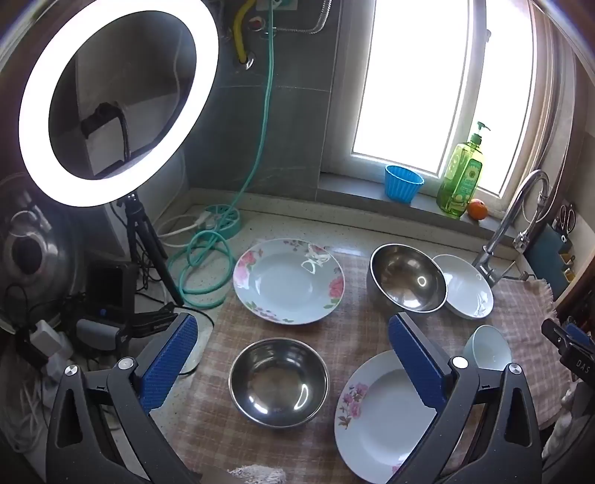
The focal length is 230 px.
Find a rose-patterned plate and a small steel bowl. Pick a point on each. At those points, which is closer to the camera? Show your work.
Rose-patterned plate: at (288, 281), depth ≈ 38.9 cm
Small steel bowl: at (279, 384), depth ≈ 24.8 cm
Comparison: 24.8 < 38.9
Closer to the camera: small steel bowl
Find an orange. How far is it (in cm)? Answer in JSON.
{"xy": [478, 210], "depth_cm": 51.5}
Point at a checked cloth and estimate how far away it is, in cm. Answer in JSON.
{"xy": [346, 335], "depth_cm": 32.1}
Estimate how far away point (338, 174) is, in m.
0.627
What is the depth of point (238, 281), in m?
0.345
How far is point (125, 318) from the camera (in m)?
0.224
